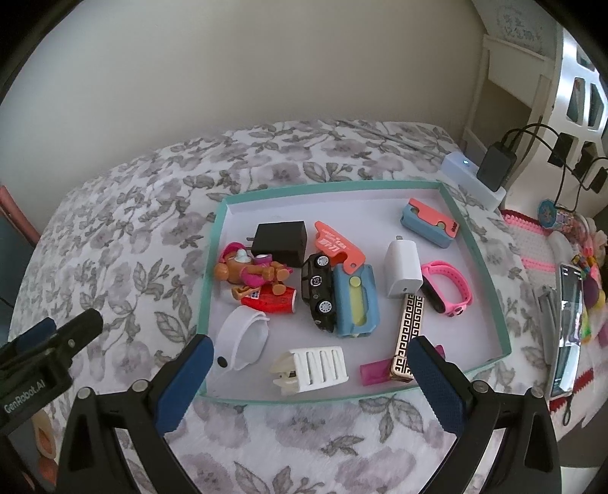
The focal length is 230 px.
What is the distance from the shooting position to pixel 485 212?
0.896 feet

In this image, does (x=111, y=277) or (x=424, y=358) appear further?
(x=111, y=277)

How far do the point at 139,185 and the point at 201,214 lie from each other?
0.245m

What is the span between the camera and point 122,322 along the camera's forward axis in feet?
0.759

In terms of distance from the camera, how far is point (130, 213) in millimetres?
331

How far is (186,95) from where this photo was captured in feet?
1.243

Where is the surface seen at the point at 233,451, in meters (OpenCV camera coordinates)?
(-0.069, 0.169, 0.158)

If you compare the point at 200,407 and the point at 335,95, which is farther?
the point at 335,95

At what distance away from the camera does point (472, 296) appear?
0.692ft

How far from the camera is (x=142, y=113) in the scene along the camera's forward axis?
1.271 feet

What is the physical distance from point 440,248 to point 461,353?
0.124 m

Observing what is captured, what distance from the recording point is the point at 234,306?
0.231m

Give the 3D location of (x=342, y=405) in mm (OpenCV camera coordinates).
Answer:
(30, 119, 177)

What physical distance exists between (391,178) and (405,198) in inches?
1.74

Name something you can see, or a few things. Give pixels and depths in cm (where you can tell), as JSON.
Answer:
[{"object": "tray", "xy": [213, 266]}, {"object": "wall", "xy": [266, 68], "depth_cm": 35.2}]

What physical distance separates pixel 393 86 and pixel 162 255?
0.551m

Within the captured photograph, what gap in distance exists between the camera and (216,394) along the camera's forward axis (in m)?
0.187

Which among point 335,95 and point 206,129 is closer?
point 335,95
